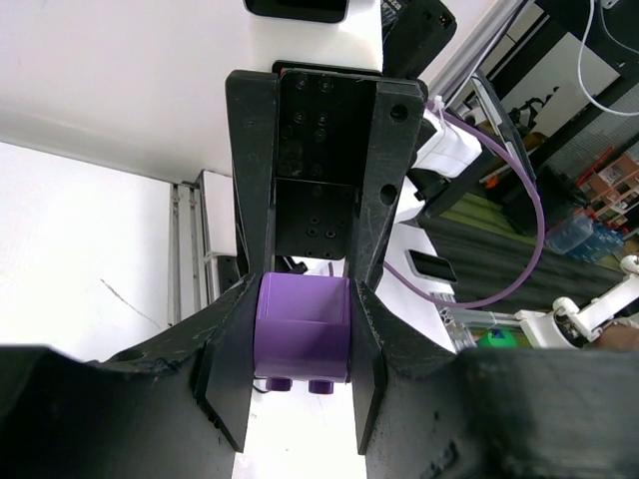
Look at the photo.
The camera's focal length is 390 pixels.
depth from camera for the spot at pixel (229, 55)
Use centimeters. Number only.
57.9
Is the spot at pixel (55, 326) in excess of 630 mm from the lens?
No.
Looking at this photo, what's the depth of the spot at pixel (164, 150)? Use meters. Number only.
0.685
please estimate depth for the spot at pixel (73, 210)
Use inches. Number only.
21.4
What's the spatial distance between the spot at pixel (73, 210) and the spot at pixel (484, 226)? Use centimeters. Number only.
350.9
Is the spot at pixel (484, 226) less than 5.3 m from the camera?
Yes.
